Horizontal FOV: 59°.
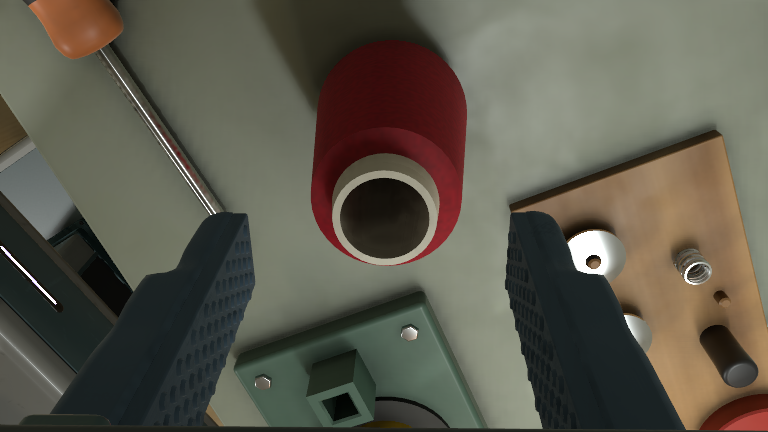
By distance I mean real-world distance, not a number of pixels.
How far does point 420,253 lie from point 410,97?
4.7cm

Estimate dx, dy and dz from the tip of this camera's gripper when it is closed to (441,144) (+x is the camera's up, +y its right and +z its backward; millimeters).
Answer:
(28, 17, -25)

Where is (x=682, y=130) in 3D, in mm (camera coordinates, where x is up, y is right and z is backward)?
(36, 124, -281)

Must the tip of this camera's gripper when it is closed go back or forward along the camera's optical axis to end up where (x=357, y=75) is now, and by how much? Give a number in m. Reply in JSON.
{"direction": "forward", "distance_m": 0.063}

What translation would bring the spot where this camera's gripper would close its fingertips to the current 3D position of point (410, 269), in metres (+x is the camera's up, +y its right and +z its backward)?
(-0.017, 0.013, -0.149)

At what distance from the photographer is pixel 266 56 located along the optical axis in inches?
10.76

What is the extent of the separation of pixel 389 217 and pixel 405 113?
0.039 m

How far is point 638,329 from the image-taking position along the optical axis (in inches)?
11.84

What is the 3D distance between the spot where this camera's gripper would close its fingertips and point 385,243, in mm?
33

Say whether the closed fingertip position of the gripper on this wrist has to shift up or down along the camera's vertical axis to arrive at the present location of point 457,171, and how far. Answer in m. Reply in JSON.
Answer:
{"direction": "up", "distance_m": 0.020}

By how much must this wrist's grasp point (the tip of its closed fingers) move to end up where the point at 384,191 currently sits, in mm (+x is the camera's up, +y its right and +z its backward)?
(17, 1, -81)

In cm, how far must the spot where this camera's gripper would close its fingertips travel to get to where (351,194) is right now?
6.2

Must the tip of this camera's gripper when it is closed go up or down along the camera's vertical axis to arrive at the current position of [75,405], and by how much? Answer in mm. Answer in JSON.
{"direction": "down", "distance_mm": 20}

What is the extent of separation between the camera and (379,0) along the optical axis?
0.862 feet

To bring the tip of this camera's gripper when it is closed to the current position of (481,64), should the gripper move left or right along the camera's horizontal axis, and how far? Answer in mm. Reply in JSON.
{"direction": "right", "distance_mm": 40}

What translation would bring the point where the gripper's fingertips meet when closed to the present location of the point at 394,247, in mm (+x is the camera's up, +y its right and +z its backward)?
(-1, 4, -29)

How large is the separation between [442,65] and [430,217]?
0.296 ft

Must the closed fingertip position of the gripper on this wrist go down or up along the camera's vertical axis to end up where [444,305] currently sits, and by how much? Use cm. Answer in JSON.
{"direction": "down", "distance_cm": 3.5}

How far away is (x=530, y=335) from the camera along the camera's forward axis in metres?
0.131

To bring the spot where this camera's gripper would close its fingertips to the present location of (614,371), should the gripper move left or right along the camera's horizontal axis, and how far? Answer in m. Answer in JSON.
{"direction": "right", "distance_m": 0.036}
